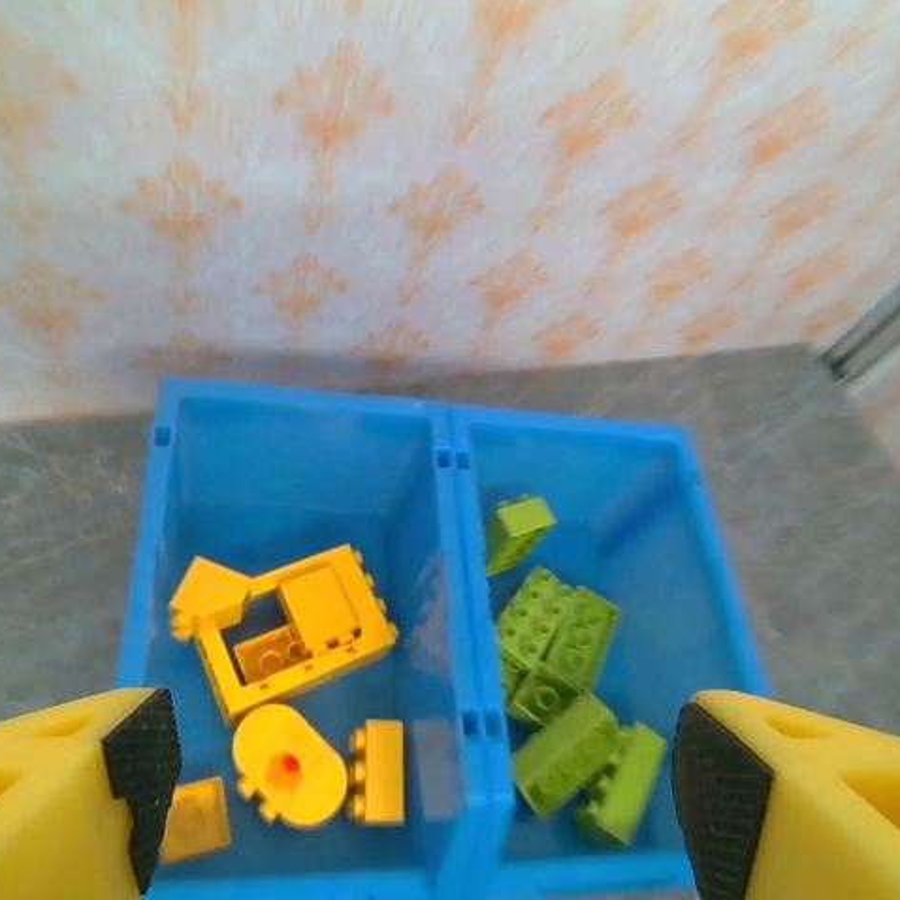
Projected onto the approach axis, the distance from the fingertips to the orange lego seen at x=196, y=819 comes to 171 mm.
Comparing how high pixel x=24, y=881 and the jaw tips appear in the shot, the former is lower.
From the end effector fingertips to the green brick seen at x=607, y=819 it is 348 mm.
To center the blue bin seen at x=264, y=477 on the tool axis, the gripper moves 95 mm left and 132 mm down.
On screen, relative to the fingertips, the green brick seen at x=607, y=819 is lower.
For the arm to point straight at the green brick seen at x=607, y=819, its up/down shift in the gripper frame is 271 mm down.
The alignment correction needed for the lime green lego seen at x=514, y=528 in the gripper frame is 52 mm right and 157 mm down.
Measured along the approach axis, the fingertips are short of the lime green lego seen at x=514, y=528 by 301 mm.
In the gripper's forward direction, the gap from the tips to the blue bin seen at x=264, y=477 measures 314 mm.
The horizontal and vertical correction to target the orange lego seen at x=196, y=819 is 110 mm left and 243 mm down.
